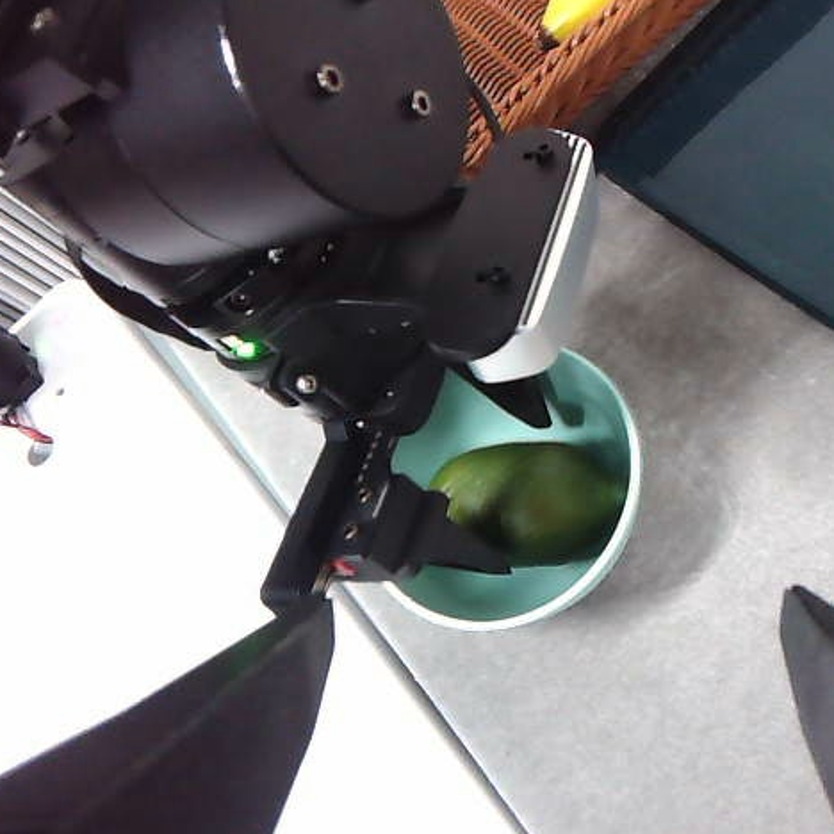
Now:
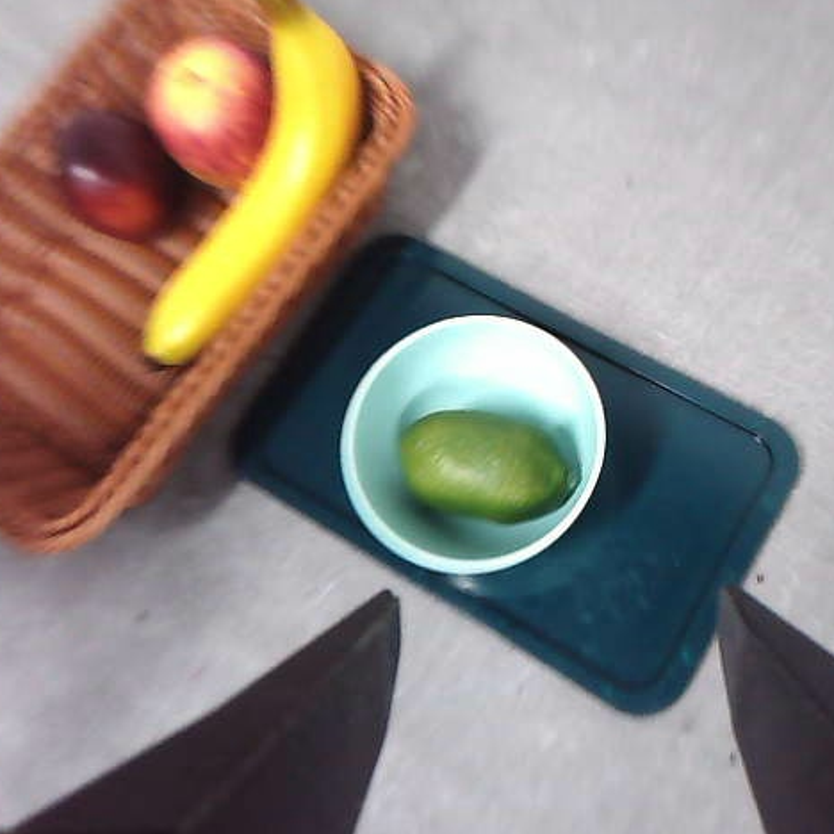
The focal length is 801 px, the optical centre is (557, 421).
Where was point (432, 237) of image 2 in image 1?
out of view
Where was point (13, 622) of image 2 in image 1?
hidden
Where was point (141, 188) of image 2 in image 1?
out of view
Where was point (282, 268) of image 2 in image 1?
out of view
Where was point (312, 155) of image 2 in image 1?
out of view
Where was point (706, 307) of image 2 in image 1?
out of view
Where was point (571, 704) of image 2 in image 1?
out of view
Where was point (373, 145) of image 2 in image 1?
out of view
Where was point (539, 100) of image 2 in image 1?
out of view
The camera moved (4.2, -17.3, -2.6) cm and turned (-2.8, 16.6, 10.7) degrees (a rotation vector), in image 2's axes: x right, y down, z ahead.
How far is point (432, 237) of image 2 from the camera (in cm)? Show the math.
Match in image 1: out of view, so can't triangulate
Depth ≈ 45.9 cm
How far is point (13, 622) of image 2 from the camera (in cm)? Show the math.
Match in image 1: hidden, so can't triangulate
Depth ≈ 41.7 cm
